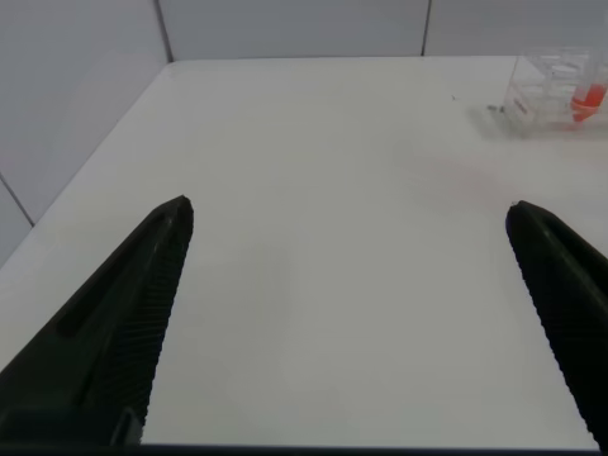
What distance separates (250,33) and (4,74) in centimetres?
36.8

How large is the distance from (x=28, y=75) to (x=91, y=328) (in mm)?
358

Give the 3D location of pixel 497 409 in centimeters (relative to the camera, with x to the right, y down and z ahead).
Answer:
(10.8, 10.2, 22.6)

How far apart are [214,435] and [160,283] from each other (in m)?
0.16

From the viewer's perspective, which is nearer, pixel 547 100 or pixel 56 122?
pixel 56 122

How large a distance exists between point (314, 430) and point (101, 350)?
0.596 feet

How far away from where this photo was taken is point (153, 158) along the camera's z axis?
0.43 m

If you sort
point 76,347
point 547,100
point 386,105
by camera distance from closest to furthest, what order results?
1. point 76,347
2. point 547,100
3. point 386,105

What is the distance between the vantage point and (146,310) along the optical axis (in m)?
0.09

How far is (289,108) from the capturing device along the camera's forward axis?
50.2 cm

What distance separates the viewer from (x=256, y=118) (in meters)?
0.48

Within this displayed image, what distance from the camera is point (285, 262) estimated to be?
0.31 m

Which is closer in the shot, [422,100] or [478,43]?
[422,100]

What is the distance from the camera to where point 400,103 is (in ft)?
1.66

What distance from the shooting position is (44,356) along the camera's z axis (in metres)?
0.07

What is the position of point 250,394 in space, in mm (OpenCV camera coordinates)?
(-31, 97, 239)

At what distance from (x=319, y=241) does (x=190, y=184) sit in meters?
0.15

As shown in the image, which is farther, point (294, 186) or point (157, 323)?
point (294, 186)

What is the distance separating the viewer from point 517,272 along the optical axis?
0.30 metres

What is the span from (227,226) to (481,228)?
0.21 metres

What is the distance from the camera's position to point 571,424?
21.9 centimetres

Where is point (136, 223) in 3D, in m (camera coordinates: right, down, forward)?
(-0.143, -0.004, 0.352)

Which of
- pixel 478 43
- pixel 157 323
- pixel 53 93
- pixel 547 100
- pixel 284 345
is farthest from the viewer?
pixel 478 43
